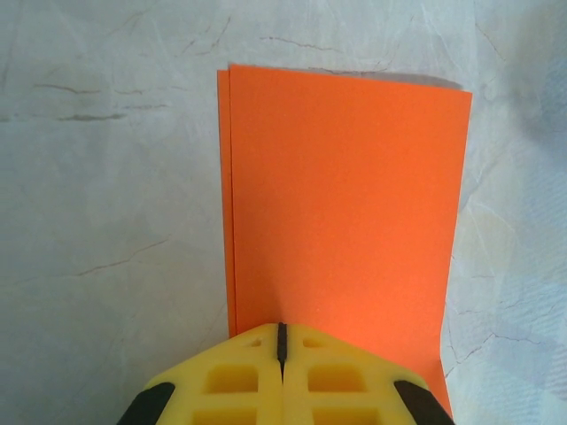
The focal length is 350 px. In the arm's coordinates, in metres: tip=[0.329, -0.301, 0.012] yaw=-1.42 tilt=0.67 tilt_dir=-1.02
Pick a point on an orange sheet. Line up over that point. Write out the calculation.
Orange sheet: at (343, 166)
Spot straight below the gripper: (277, 341)
Gap right in the picture ~ 0.021 m
Gap up in the picture ~ 0.046 m
Picture right, in the arm's axes = (cos(yaw), sin(yaw)) = (cos(-1.42), sin(-1.42)) = (0.150, -0.989)
Picture up, in the arm's axes = (-sin(yaw), cos(yaw)) = (0.989, 0.150)
Move = gap right * picture right + gap up * picture up = 0.021 * (0.150, -0.989) + 0.046 * (0.989, 0.150) = (0.049, -0.014) m
Goal = tip + move = (0.329, -0.301) + (0.049, -0.014) = (0.378, -0.315) m
Distance to move = sqrt(0.049**2 + (-0.014)**2) = 0.051 m
Lined up before moving (within 0.02 m)? 0.051 >= 0.02, so no
